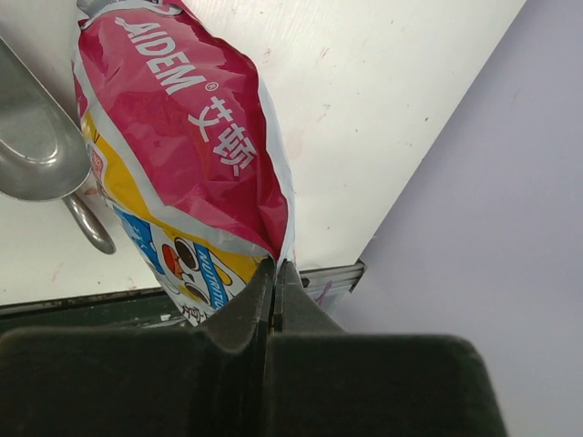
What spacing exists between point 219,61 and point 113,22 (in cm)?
9.3

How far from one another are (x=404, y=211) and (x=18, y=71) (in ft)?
2.458

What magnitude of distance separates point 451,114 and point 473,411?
31.23 inches

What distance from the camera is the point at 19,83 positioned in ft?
0.900

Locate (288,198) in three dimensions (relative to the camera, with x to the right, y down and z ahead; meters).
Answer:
(-0.002, -0.011, 0.151)

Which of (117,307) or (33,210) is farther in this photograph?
(117,307)

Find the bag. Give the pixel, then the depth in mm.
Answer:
[182,137], 167 mm

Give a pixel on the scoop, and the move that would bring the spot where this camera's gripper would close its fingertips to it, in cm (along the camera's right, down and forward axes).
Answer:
(32, 155), offset (-23.2, -8.1, 17.3)

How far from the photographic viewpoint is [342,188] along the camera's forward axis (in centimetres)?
65.6

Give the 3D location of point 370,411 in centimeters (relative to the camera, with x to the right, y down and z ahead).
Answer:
(0.6, 1.6, 3.0)

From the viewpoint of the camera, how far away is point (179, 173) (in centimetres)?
16.2

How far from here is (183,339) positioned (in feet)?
0.114

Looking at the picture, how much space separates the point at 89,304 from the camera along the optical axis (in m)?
0.475

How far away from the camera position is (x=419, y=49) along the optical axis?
54.8 centimetres

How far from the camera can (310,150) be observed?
0.542m

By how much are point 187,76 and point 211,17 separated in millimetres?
208

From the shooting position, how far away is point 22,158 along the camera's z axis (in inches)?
12.48

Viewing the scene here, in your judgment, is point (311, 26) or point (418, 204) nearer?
point (311, 26)

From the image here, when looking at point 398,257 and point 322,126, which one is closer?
point 322,126
